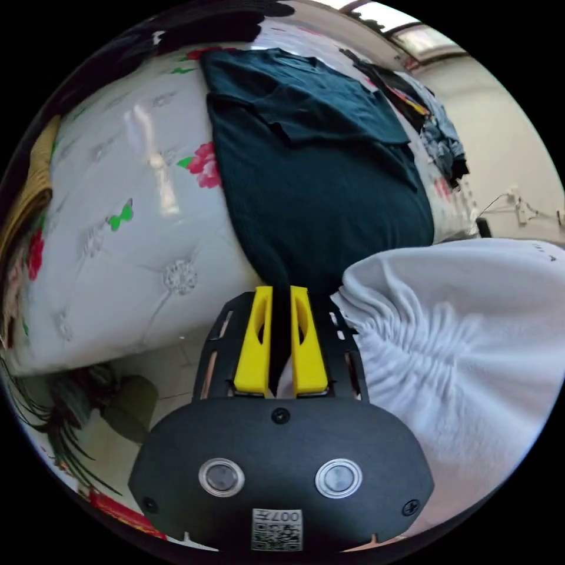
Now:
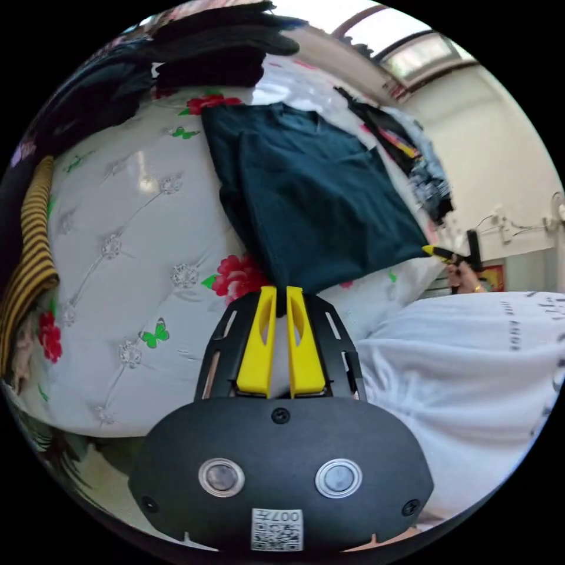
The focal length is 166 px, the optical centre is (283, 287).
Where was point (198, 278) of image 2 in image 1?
[173, 160]
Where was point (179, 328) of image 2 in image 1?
[144, 207]
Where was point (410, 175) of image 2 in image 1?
[421, 130]
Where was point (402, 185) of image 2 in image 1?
[413, 137]
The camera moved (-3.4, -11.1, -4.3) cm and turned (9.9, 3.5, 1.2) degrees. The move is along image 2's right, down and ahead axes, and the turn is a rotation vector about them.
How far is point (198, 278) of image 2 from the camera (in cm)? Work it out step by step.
Same point in image 1: (173, 160)
Lens distortion: too large to triangulate
Estimated depth ≈ 19.3 cm
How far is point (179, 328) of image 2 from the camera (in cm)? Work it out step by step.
Same point in image 1: (144, 207)
Lens distortion: too large to triangulate
Estimated depth ≈ 17.5 cm
